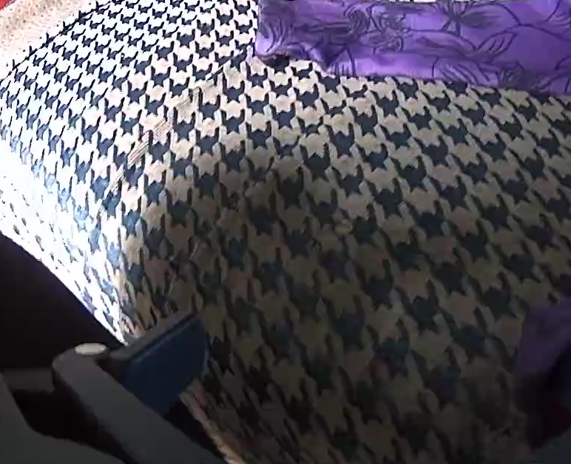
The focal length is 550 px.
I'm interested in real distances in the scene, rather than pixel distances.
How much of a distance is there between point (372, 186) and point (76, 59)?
0.979ft

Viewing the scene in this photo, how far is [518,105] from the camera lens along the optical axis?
30.4 cm

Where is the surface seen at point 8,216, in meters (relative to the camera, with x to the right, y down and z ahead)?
(-0.223, -0.008, 0.402)

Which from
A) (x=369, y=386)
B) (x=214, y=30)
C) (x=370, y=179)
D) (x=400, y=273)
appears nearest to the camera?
(x=369, y=386)

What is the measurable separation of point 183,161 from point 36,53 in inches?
9.80

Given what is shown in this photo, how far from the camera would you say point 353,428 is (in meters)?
0.21

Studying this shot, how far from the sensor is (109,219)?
1.030ft

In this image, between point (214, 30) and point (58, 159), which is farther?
point (214, 30)

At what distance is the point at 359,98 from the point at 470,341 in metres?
0.17

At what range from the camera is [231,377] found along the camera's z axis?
250mm

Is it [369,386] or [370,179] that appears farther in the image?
[370,179]

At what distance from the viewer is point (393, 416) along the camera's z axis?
0.676 feet

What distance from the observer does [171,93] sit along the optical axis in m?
0.37

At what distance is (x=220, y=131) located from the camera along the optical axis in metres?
0.33

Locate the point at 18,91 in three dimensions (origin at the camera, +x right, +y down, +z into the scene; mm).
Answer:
(-231, -113, 422)

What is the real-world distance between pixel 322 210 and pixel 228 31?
0.22m

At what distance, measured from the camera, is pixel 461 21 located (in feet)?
1.22

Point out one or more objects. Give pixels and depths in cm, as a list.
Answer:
- checked bed cover [328, 197]: 28.0 cm
